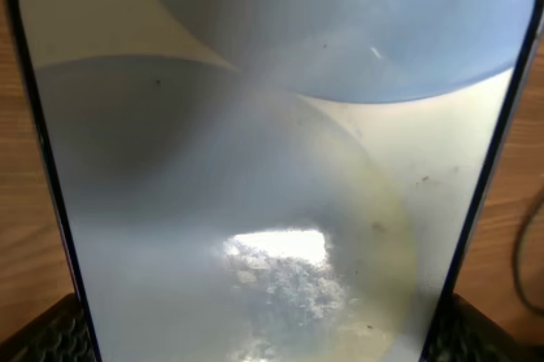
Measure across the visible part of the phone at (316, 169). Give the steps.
True span ≈ 7.8 cm
Endpoints: (46, 169), (492, 169)
Span in pixels = 492 - 46 = 446 px
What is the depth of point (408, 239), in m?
0.079
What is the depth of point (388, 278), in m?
0.083
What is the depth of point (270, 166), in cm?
7.2
